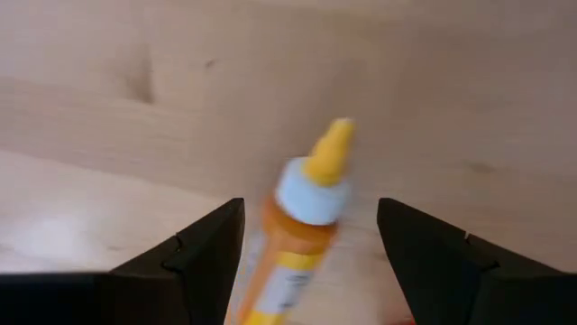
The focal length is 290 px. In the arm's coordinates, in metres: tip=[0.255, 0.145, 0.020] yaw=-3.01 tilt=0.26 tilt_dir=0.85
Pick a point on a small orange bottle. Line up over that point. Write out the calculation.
Small orange bottle: pixel (302, 217)
Where the gripper would land: (316, 205)
Error right in the image ≈ -0.005 m
Error up in the image ≈ -0.005 m
Image right, in the arm's axes = (cos(yaw), sin(yaw)) = (cos(-3.01), sin(-3.01)) = (-0.991, -0.131)
Image up, in the arm's axes = (-sin(yaw), cos(yaw)) = (0.131, -0.991)
Move = error right × image right + error up × image up = -0.005 × (-0.991, -0.131) + (-0.005) × (0.131, -0.991) = (0.004, 0.006) m
New position = tip + move = (0.255, 0.145) + (0.004, 0.006) = (0.259, 0.151) m
Length of the move = √(0.004² + 0.006²) = 0.007 m
Lined up before the move (within 0.02 m)? 0.007 < 0.02, so yes
